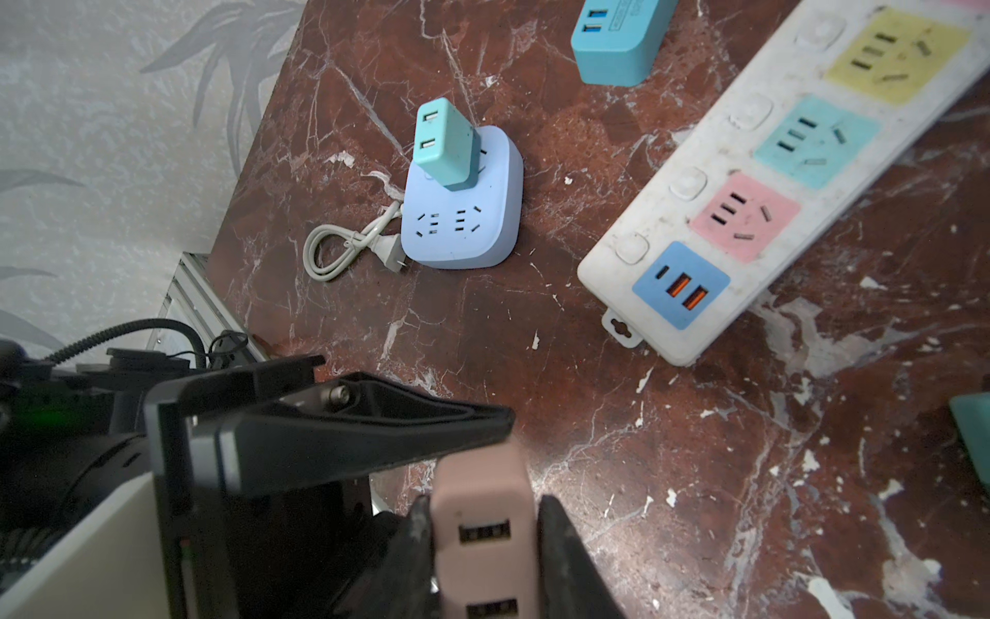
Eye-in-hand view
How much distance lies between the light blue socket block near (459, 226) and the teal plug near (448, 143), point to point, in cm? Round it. approximately 6 centimetres
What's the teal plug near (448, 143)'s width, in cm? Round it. approximately 5 centimetres
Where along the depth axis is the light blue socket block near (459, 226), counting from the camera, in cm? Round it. approximately 27 centimetres
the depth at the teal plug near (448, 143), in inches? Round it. approximately 9 inches
